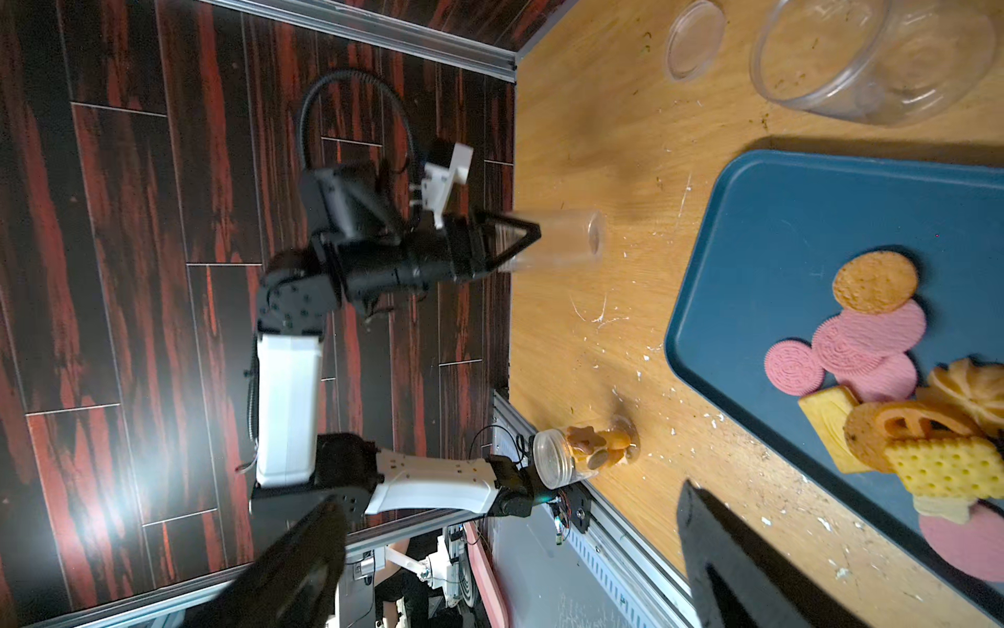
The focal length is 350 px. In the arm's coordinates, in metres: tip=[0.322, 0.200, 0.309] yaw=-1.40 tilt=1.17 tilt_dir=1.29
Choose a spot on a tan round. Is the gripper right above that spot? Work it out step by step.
Tan round: at (876, 280)
Going straight down, the gripper lands at: (942, 388)
Offset right in the image ≈ -0.029 m
Offset up in the image ≈ 0.065 m
Image right, in the arm's axes = (cos(yaw), sin(yaw)) = (cos(-1.40), sin(-1.40)) = (0.170, -0.985)
Image up, in the arm's axes = (-sin(yaw), cos(yaw)) = (0.985, 0.170)
Move = offset right × image right + offset up × image up = -0.029 × (0.170, -0.985) + 0.065 × (0.985, 0.170) = (0.059, 0.040) m
Target = tip + move = (0.322, 0.200) + (0.059, 0.040) = (0.381, 0.240) m
Distance to move = √(0.059² + 0.040²) = 0.071 m
Lined up (within 0.02 m)? 0.071 ≥ 0.02, so no
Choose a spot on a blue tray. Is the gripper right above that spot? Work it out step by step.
Blue tray: at (800, 212)
Going straight down, the gripper lands at: (942, 388)
Offset right in the image ≈ -0.079 m
Offset up in the image ≈ 0.118 m
Image right, in the arm's axes = (cos(yaw), sin(yaw)) = (cos(-1.40), sin(-1.40)) = (0.170, -0.985)
Image up, in the arm's axes = (-sin(yaw), cos(yaw)) = (0.985, 0.170)
Move = offset right × image right + offset up × image up = -0.079 × (0.170, -0.985) + 0.118 × (0.985, 0.170) = (0.103, 0.098) m
Target = tip + move = (0.322, 0.200) + (0.103, 0.098) = (0.425, 0.298) m
Distance to move = √(0.103² + 0.098²) = 0.142 m
Lined up (within 0.02 m)? 0.142 ≥ 0.02, so no
